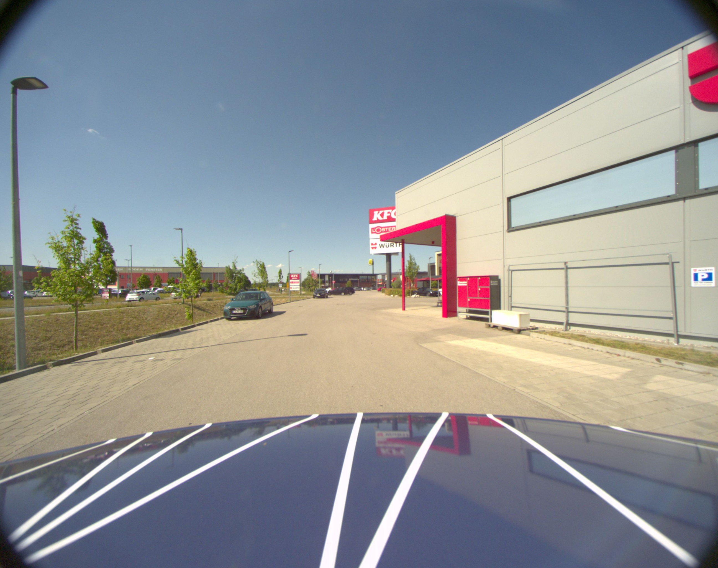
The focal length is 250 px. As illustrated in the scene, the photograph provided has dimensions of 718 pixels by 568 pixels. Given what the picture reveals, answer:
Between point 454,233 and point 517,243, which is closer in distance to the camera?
point 517,243

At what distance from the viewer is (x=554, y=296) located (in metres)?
7.69

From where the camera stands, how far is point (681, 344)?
5.64 m

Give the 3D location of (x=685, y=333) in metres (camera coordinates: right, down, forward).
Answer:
(7.18, 1.02, 5.57)

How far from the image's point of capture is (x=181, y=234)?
77.5 feet

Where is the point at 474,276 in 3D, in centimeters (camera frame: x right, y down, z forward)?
(456, -40, 1007)

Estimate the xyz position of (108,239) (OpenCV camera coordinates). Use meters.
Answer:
(-21.06, -3.91, 21.06)

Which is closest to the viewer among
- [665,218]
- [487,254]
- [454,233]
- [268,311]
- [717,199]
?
[717,199]

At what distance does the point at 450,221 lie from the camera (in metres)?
10.6

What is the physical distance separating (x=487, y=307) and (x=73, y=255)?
16.1 m

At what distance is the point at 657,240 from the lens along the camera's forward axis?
19.3ft

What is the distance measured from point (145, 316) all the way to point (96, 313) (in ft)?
8.42

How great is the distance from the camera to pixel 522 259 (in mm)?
8485

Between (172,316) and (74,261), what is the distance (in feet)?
35.3

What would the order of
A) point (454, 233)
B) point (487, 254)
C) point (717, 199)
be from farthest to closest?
point (454, 233) → point (487, 254) → point (717, 199)

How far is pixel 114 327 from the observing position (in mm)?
14835

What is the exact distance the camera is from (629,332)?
6.30 metres

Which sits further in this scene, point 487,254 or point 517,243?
point 487,254

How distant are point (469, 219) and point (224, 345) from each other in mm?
9968

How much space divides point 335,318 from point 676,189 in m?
11.6

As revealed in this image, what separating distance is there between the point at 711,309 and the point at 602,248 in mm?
2261

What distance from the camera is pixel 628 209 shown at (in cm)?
635

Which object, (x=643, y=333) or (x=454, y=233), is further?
(x=454, y=233)
